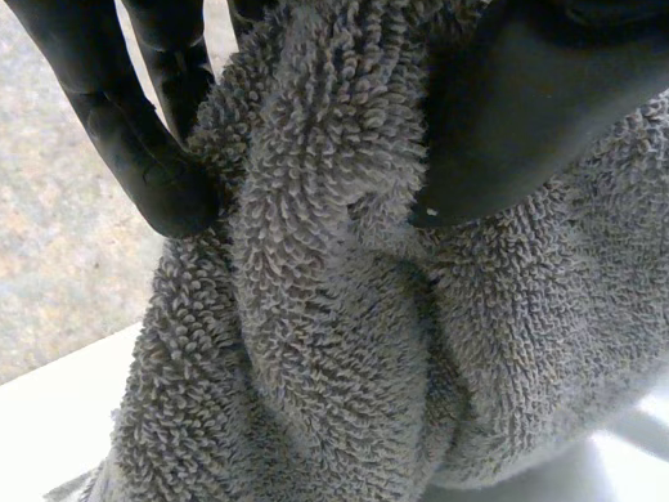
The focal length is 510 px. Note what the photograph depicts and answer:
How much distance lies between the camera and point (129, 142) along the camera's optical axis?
10.5cm

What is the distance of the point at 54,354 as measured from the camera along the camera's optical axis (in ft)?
2.207

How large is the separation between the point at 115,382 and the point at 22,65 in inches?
15.92

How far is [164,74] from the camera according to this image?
5.37 inches

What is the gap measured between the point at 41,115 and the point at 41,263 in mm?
190

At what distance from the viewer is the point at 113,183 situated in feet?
2.214

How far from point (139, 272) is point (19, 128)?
0.236m

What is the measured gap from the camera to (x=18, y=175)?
624 mm

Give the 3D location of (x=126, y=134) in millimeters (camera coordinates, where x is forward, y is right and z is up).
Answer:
(106, -44, 25)

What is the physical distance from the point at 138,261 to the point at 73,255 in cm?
8.2

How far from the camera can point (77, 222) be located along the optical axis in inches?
26.06

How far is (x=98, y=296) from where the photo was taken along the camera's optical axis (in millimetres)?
688

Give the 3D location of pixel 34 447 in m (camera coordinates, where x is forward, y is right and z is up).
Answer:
(0.496, -0.297, -0.194)

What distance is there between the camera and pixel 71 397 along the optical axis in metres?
0.568

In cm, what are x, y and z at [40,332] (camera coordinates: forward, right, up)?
(66.3, -39.0, -10.8)

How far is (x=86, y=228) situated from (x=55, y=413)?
0.244 m

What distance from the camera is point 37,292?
0.654 metres

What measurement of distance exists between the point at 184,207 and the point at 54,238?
2.118 feet
